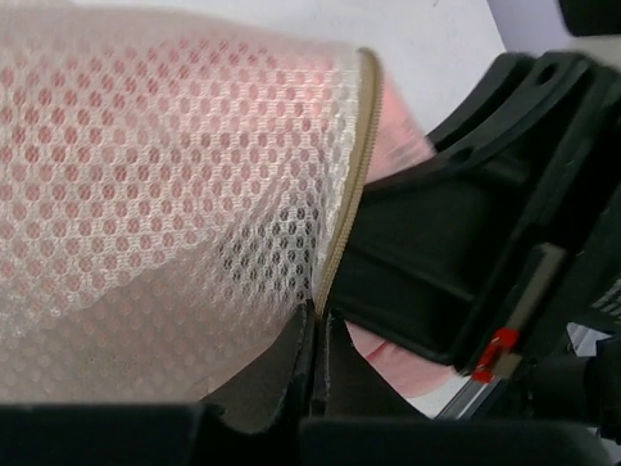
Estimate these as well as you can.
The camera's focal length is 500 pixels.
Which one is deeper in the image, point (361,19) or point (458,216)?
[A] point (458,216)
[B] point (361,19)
[B]

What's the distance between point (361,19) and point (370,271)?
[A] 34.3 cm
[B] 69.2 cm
[A]

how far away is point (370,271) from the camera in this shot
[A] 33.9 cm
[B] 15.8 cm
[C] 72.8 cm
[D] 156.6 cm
[B]

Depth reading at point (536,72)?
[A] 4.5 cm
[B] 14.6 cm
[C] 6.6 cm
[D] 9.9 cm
[B]

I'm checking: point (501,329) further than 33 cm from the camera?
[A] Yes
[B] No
[B]

